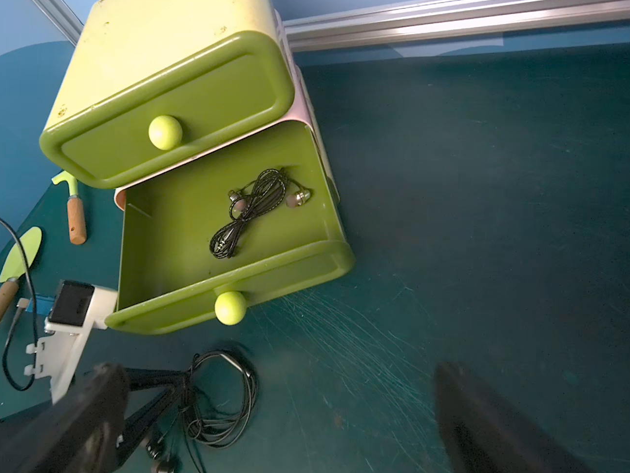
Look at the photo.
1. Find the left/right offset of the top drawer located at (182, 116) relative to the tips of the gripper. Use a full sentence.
The lateral shift required before the jaws line up with the top drawer located at (182, 116) is 6.8 cm to the left.
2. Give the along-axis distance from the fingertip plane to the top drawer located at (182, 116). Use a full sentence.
Ignoring sideways offset, the top drawer located at (182, 116) is ahead of the fingertips along the gripper's axis by 18.5 cm.
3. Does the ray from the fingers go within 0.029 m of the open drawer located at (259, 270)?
nope
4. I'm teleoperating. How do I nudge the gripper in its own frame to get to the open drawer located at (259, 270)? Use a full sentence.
Move the gripper 0.9 cm to the left, 5.5 cm down and 12.4 cm forward.
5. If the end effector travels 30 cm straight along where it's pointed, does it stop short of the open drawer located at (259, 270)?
nope
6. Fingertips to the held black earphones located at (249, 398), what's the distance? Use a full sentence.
Distance from the claw tips to the held black earphones located at (249, 398) is estimated at 24.6 cm.
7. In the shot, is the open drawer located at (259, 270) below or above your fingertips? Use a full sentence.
In the shot, the open drawer located at (259, 270) is above the fingertips.
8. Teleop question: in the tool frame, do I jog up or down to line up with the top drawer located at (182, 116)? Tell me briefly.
The gripper should go up.
